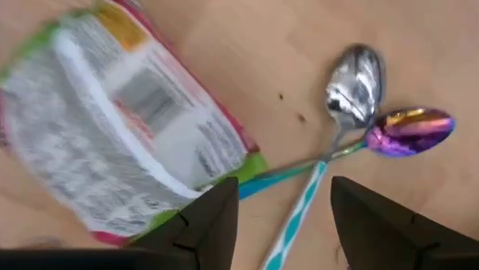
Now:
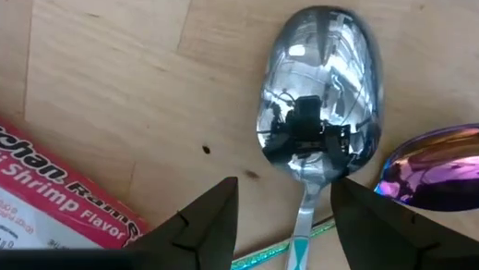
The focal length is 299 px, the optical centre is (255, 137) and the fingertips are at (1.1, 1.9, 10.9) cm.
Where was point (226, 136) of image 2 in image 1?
[295, 93]
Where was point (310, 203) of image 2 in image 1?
[338, 140]
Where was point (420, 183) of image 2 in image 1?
[394, 134]
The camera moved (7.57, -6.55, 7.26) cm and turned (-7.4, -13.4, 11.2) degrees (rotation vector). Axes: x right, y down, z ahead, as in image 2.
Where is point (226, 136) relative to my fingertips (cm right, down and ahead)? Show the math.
Same point in image 1: (295, 93)
Lens distortion: small
Corrected for the turn = (295, 93) rotated by (7.4, 13.4, -11.2) degrees = (357, 34)
Shift in x = 357 − 226 = 131 px
Pixels from centre = 357 − 255 = 102 px
Depth = (focal length × move right − pixels from centre × move ahead) / shift = (299 × 7.57 − 102 × 7.26) / 131 = (2263.43 − 740.52) / 131 = 1522.91 / 131 = 11.6 cm
Right of the camera = (x − centre x) × depth / focal length = (226 − 255) × 11.6 / 299 = -1.1 cm
Down from the camera = (y − centre y) × depth / focal length = (136 − 137) × 11.6 / 299 = 0.0 cm
From the fingertips = (right, down, depth) − fingertips = (-1.1, 0.0, 11.6) − (1.1, 1.9, 10.9) = (-2.2, -1.9, 0.7) cm
Would the fingertips close on that exact spot? maybe
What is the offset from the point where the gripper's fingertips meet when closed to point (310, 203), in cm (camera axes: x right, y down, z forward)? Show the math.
Same point in image 1: (338, 140)
Lens distortion: small
Corrected for the turn = (338, 140) rotated by (7.4, 13.4, -11.2) degrees = (416, 74)
Shift in y = 74 − 203 = -129 px
Pixels from centre = 74 − 137 = -63 px
Depth = (focal length × move down − pixels from centre × move ahead) / shift = (299 × (-6.55) − (-63) × 7.26) / (-129) = (-1958.45 − (-457.38)) / (-129) = -1501.07 / (-129) = 11.6 cm
Right of the camera = (x − centre x) × depth / focal length = (310 − 255) × 11.6 / 299 = 2.1 cm
Down from the camera = (y − centre y) × depth / focal length = (203 − 137) × 11.6 / 299 = 2.6 cm
From the fingertips = (right, down, depth) − fingertips = (2.1, 2.6, 11.6) − (1.1, 1.9, 10.9) = (1.0, 0.7, 0.7) cm
Would the fingertips close on that exact spot? yes
